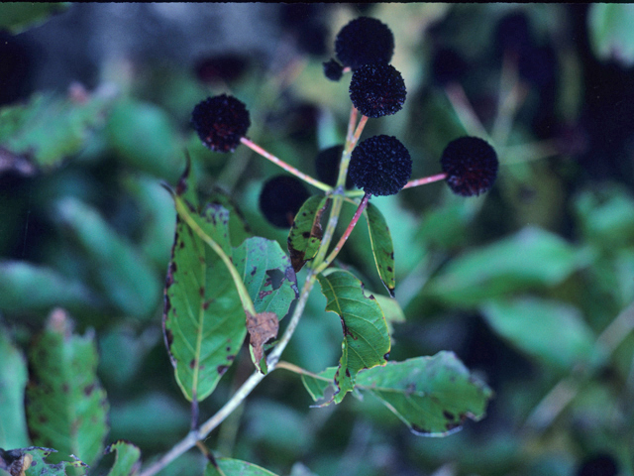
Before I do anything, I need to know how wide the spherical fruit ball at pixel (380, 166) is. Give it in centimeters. 1.9
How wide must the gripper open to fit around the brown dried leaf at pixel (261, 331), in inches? 0.3
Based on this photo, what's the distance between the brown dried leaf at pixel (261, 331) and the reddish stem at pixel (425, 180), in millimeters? 74
